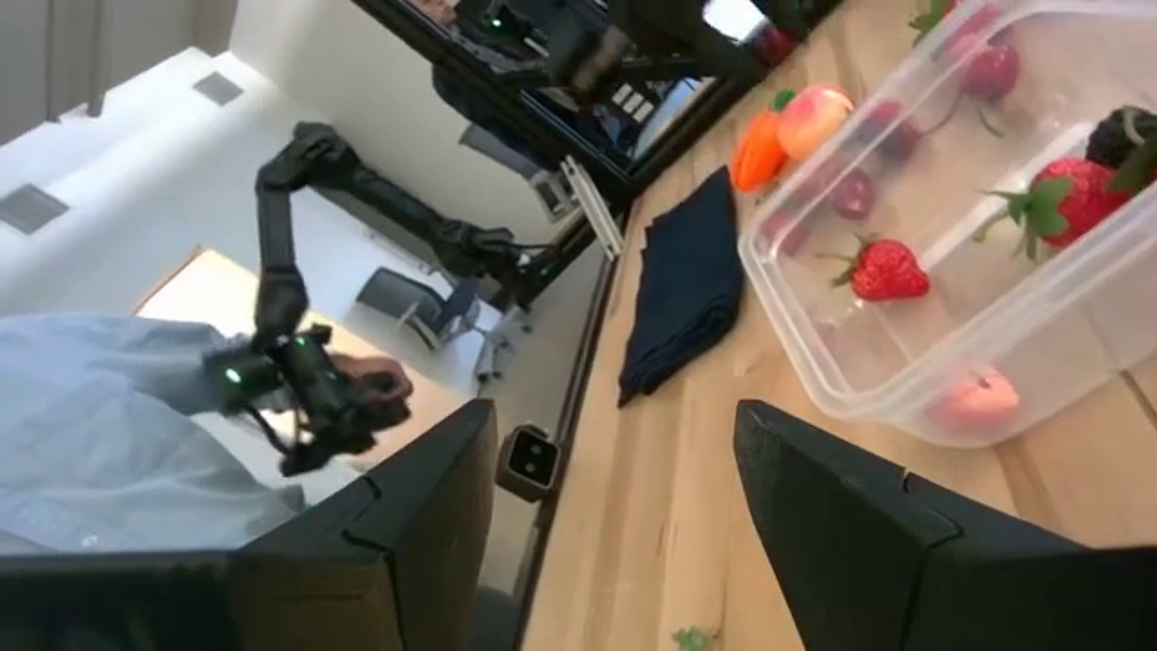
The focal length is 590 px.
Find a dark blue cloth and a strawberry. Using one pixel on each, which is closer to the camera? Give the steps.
Dark blue cloth: at (693, 270), depth ≈ 49.2 cm
Strawberry: at (886, 273), depth ≈ 28.0 cm
Comparison: 28.0 < 49.2
Closer: strawberry
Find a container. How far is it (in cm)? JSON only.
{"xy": [962, 362], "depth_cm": 17.7}
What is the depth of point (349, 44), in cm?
389.8
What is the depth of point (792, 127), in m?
0.432
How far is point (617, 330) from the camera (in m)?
0.604
